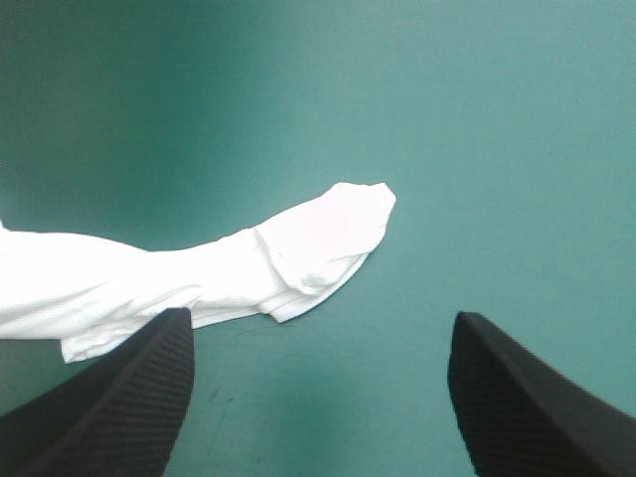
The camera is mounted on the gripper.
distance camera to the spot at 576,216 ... 0.42 m
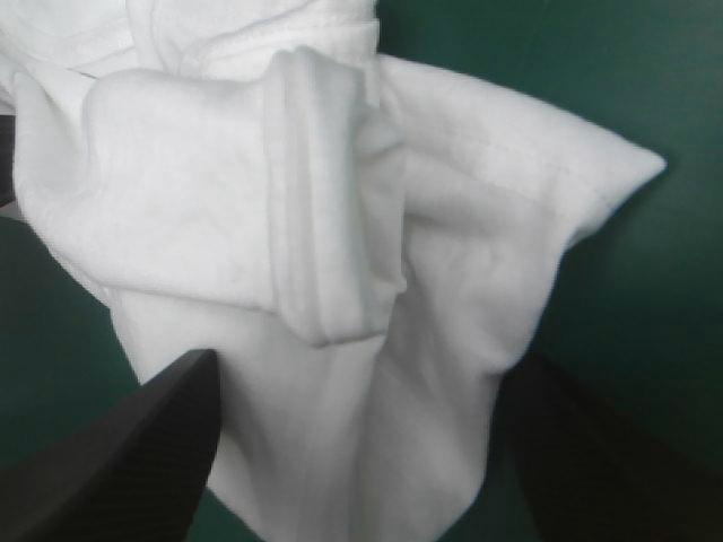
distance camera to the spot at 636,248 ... 0.10 m
